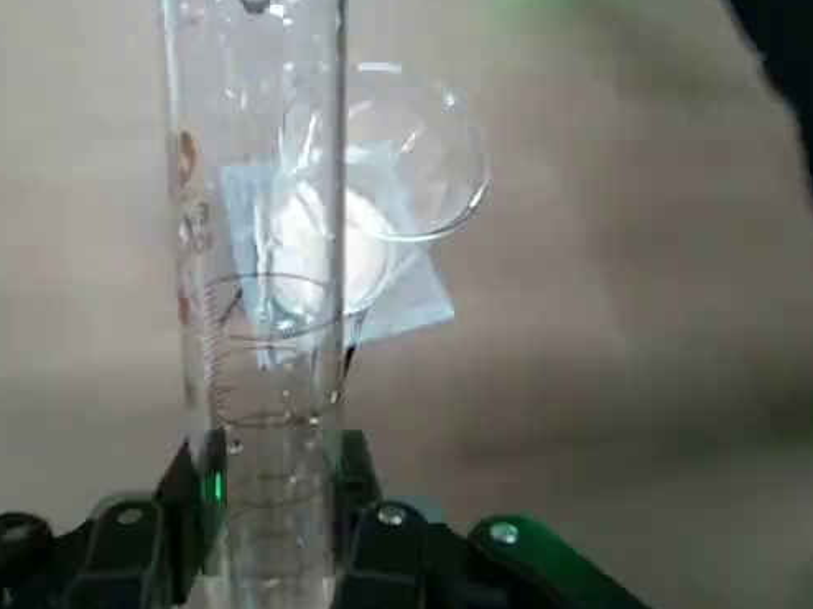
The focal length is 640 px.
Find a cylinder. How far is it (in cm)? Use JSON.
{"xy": [252, 2], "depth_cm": 10.4}
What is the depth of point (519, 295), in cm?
56.3
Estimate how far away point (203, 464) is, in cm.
13.0
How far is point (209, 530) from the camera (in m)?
0.129
